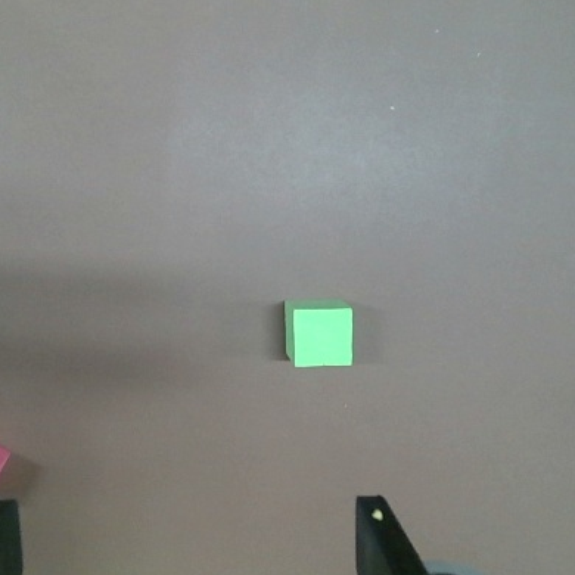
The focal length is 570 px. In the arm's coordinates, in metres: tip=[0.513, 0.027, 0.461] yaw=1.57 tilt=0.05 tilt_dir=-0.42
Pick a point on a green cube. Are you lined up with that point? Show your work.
Green cube: at (320, 335)
Going straight down, the gripper lands at: (221, 284)
Offset right in the image ≈ 0.099 m
Offset up in the image ≈ -0.045 m
Image right, in the arm's axes = (cos(yaw), sin(yaw)) = (cos(1.57), sin(1.57)) = (0.001, 1.000)
Image up, in the arm's axes = (-sin(yaw), cos(yaw)) = (-1.000, 0.001)
Move = offset right · image right + offset up · image up = 0.099 · (0.001, 1.000) + (-0.045) · (-1.000, 0.001) = (0.045, 0.099) m
New position = tip + move = (0.513, 0.027) + (0.045, 0.099) = (0.558, 0.126) m
Distance to move = √(0.045² + 0.099²) = 0.109 m
Lined up (within 0.02 m)? 0.109 ≥ 0.02, so no
